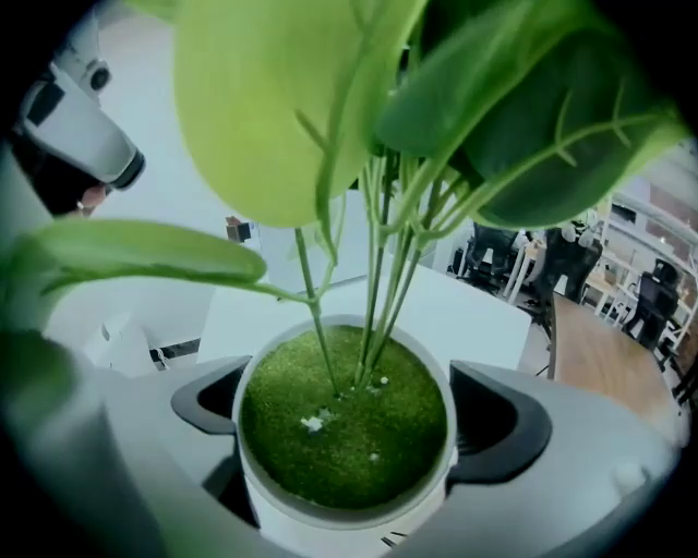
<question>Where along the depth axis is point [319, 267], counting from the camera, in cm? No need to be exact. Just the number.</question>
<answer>32</answer>
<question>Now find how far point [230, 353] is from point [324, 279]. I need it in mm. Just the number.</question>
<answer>212</answer>
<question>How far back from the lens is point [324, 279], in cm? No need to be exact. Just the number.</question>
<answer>33</answer>
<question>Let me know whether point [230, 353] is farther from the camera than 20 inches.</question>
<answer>No</answer>
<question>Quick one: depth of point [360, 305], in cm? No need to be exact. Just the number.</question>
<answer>31</answer>
